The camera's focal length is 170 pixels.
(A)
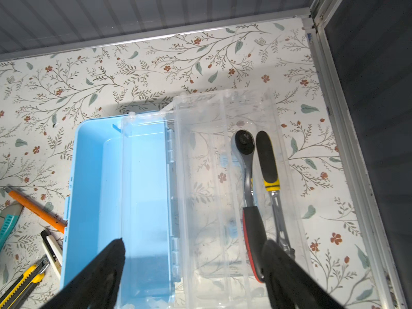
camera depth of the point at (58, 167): 13.2 inches.
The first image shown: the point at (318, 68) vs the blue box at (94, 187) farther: The point at (318, 68).
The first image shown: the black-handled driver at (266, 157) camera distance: 8.0 inches.
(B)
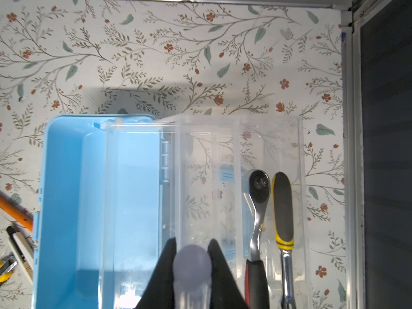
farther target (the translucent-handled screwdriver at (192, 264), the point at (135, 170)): The point at (135, 170).
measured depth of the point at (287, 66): 12.3 inches.
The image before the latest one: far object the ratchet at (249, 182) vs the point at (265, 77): The point at (265, 77).
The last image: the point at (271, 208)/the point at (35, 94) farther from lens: The point at (35, 94).
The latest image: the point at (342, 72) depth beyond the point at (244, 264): 5.8 inches.
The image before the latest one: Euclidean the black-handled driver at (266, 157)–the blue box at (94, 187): 11.4 inches.
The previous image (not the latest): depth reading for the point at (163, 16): 15.9 inches.
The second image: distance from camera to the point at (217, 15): 12.3 inches.
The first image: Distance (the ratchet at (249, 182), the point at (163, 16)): 16.7 inches.
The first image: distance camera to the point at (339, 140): 13.5 inches.
